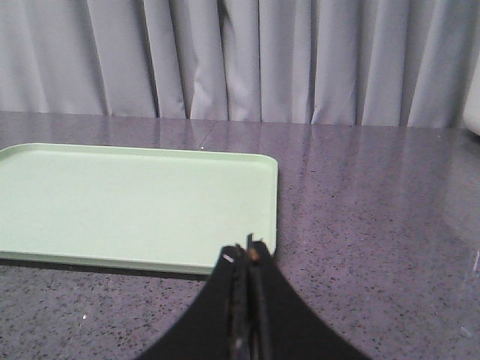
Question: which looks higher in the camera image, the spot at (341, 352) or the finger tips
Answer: the finger tips

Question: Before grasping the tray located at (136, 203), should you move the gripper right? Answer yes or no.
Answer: no

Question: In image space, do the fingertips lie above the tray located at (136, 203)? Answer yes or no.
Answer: no

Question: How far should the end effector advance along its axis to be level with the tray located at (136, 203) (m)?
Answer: about 0.251 meters

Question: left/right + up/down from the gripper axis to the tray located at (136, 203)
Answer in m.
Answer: 0.111 meters to the left, 0.096 meters down

